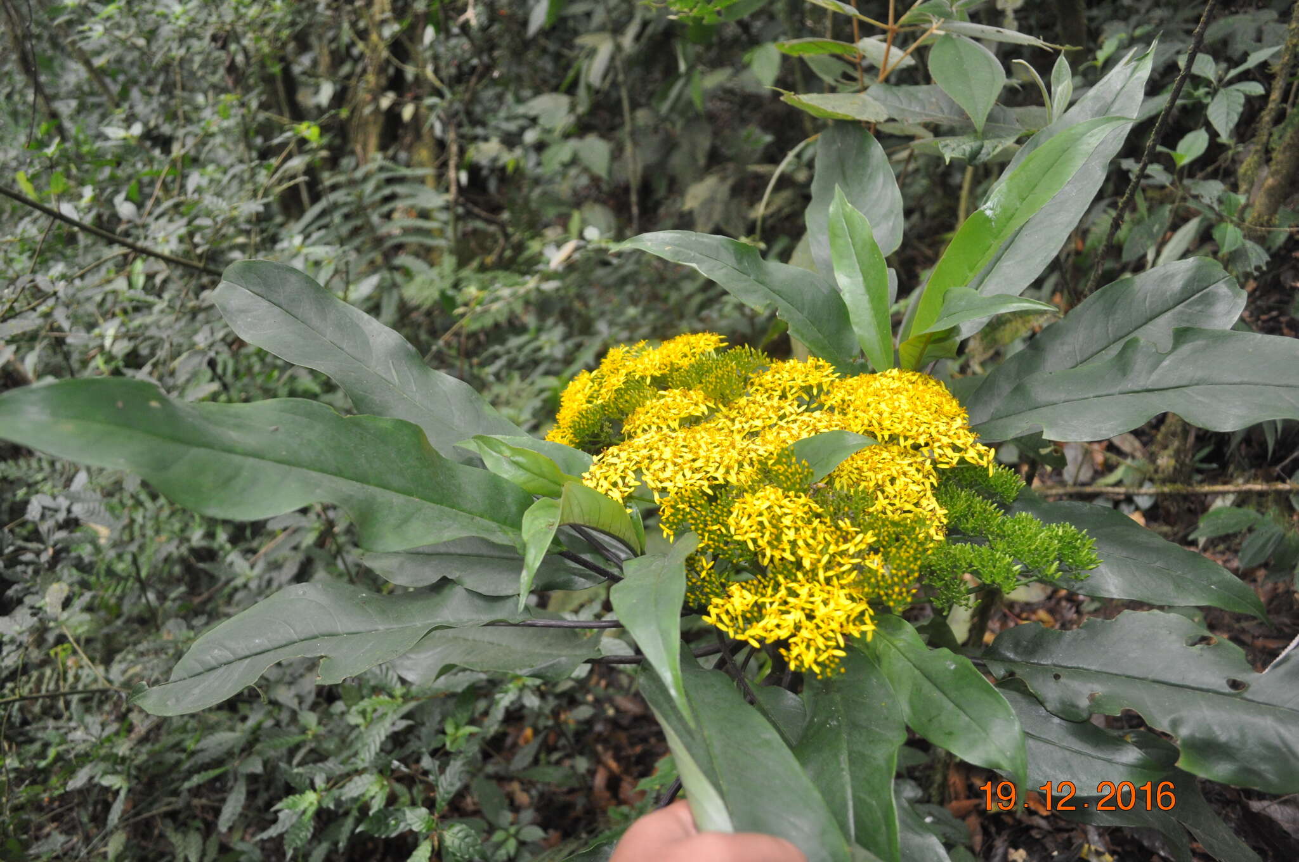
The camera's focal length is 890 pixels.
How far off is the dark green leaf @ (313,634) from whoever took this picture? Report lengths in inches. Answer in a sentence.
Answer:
It's roughly 11.5 in from the lens.
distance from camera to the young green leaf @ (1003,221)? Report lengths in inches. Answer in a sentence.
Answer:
The young green leaf @ (1003,221) sits about 12.4 in away.
